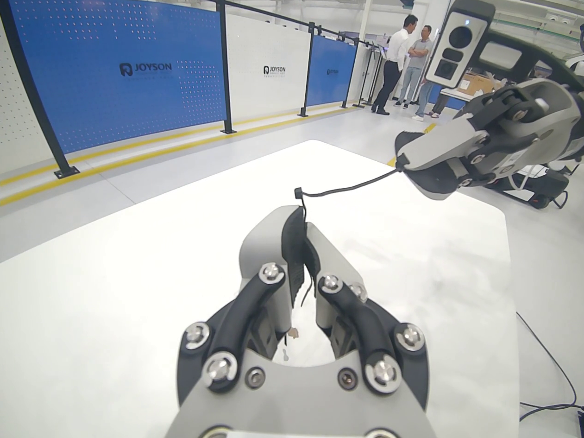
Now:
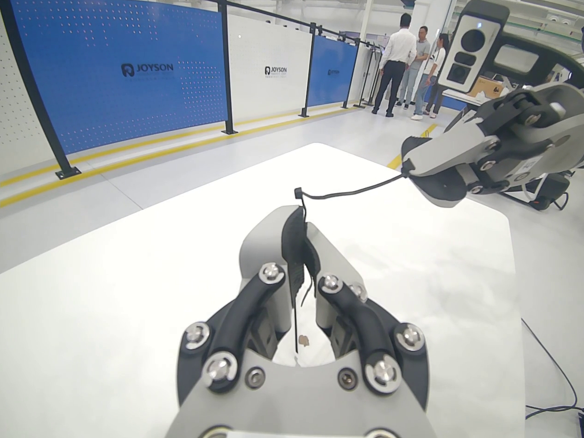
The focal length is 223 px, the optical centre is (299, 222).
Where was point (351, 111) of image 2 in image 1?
[351, 111]
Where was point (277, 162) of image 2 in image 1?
[273, 159]
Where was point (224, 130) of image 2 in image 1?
[223, 129]
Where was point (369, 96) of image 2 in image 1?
[369, 95]
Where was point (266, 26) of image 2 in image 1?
[266, 26]
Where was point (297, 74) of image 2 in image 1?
[296, 74]
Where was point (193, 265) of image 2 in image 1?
[184, 259]
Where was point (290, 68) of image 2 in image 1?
[289, 67]
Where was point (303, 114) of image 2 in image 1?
[302, 114]
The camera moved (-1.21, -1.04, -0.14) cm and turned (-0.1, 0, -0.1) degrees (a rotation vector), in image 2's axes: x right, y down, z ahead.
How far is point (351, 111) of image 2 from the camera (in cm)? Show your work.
Same point in image 1: (351, 111)
Lens distortion: small
Without the rotation = (351, 111) rotated by (0.1, 0, 0.1) degrees = (351, 111)
Disparity in x = 351 − 351 = 0 px, too small to triangulate
Depth ≈ 412.6 cm
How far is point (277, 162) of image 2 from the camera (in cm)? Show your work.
Same point in image 1: (273, 159)
Lens distortion: small
Without the rotation = (273, 159) rotated by (0.1, 0, 0.1) degrees = (273, 159)
Disparity in x = 273 − 277 = -4 px, too small to triangulate
Depth ≈ 60.2 cm
